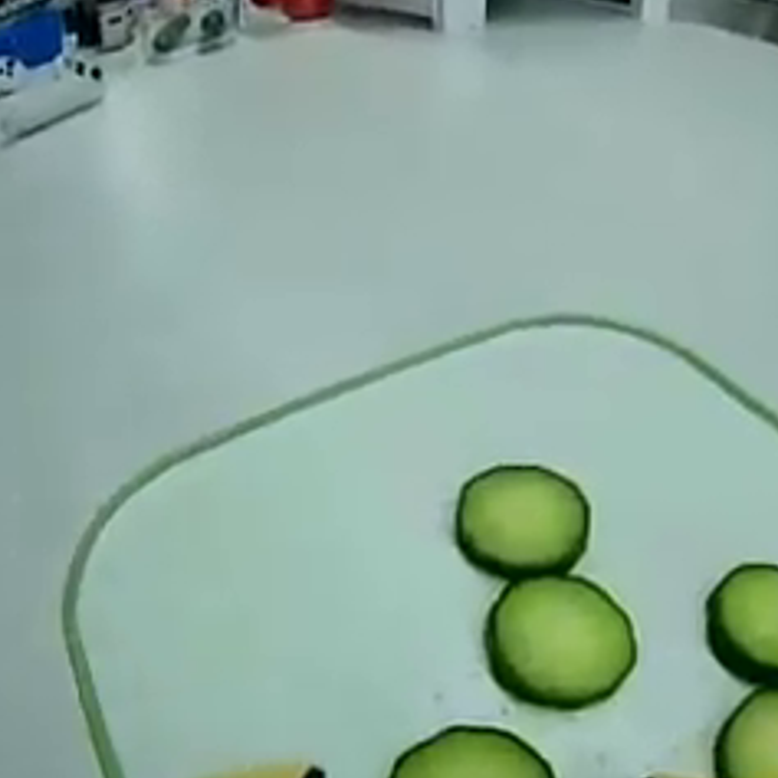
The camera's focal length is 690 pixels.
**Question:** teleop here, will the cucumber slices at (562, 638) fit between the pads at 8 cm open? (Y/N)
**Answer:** Y.

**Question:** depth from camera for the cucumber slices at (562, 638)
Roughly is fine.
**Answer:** Close to 14 cm.

